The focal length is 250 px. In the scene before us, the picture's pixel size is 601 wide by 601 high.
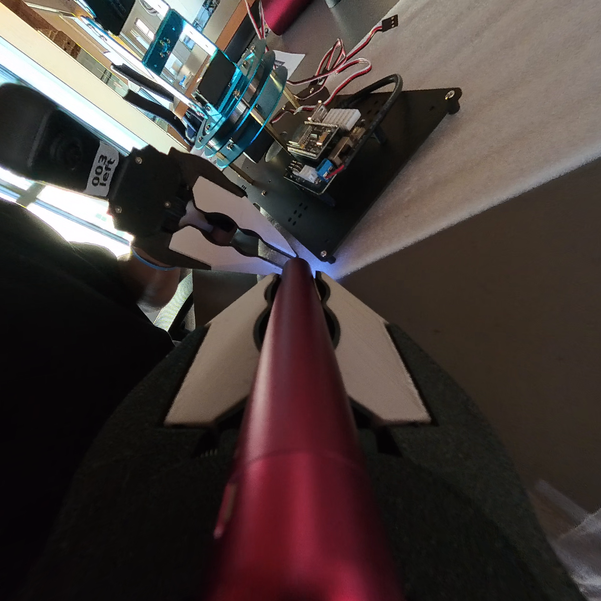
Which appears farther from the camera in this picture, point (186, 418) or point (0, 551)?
point (0, 551)

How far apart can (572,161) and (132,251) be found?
0.41m

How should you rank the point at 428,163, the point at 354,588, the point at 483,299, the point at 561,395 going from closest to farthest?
the point at 354,588 → the point at 561,395 → the point at 483,299 → the point at 428,163

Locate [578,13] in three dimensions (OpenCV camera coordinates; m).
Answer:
(0.145, -0.149, 0.131)

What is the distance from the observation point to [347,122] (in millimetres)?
178

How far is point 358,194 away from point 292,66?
15.07 inches

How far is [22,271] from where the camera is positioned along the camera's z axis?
0.753ft

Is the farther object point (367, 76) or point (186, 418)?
point (367, 76)

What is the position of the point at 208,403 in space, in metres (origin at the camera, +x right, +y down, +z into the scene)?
(-0.024, 0.027, 0.067)

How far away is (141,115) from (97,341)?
5.14 meters

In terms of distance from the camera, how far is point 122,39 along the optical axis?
24.5cm

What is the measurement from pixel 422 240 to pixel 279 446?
142 mm

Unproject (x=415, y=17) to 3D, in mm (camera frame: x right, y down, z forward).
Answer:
(103, -254, 226)

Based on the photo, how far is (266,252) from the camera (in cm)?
24.8

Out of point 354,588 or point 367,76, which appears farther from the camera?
point 367,76

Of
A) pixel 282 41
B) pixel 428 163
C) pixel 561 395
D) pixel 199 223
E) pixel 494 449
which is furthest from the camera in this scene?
pixel 282 41

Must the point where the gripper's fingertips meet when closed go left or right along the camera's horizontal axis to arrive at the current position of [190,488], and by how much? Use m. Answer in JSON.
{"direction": "left", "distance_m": 0.020}

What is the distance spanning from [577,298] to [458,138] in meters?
0.11

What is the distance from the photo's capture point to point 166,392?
0.229 ft

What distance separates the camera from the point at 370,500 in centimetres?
4.5

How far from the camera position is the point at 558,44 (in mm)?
133

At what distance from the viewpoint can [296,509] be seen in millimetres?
40

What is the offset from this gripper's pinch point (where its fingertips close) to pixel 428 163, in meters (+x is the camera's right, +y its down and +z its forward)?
(0.082, -0.072, 0.008)

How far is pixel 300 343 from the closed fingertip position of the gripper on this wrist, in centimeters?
8.9

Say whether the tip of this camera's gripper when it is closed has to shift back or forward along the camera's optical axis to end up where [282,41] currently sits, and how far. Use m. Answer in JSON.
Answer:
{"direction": "forward", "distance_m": 0.350}

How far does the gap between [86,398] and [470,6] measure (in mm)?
437

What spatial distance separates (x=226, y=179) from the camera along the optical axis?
0.20 m
